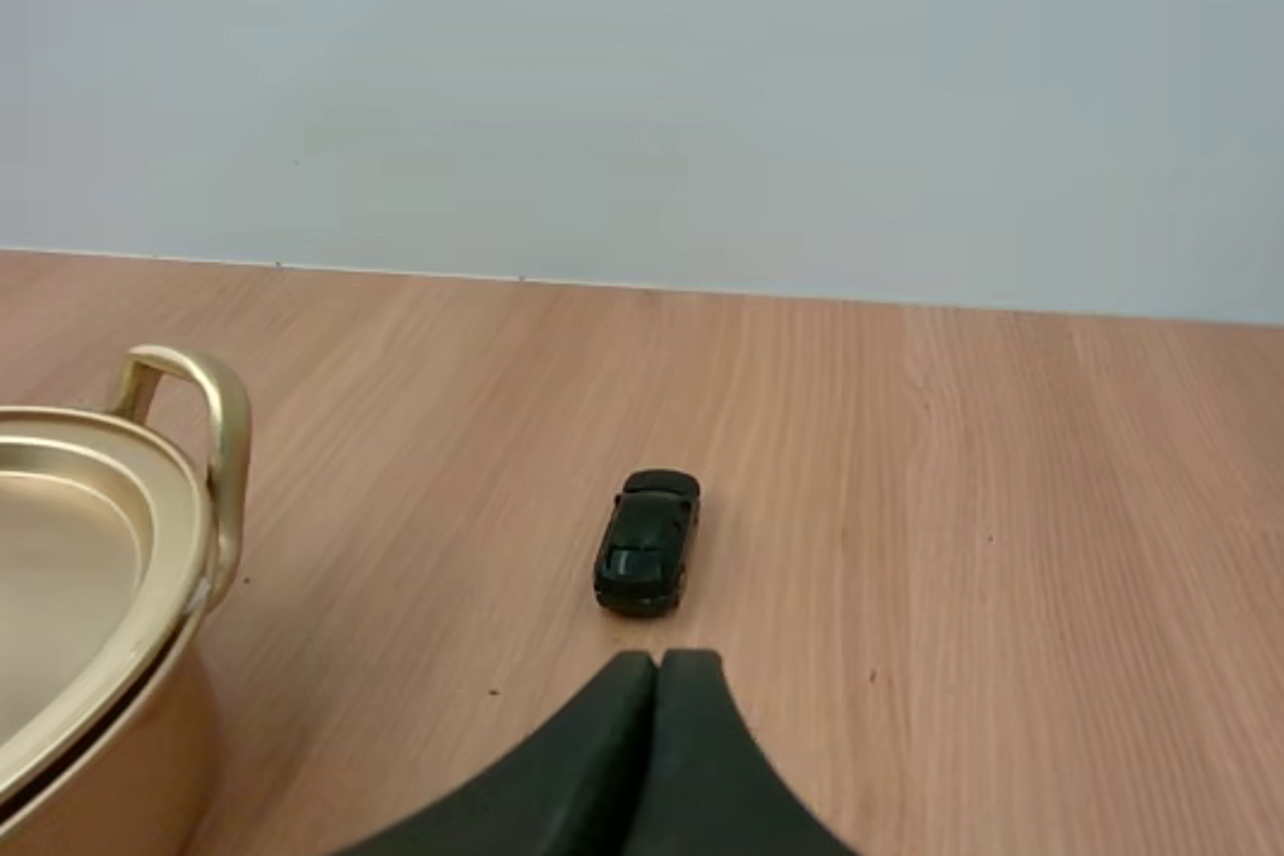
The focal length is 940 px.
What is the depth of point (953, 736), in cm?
26.4
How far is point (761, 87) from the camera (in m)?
0.433
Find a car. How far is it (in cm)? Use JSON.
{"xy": [648, 542], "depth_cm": 29.9}
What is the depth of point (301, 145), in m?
0.471
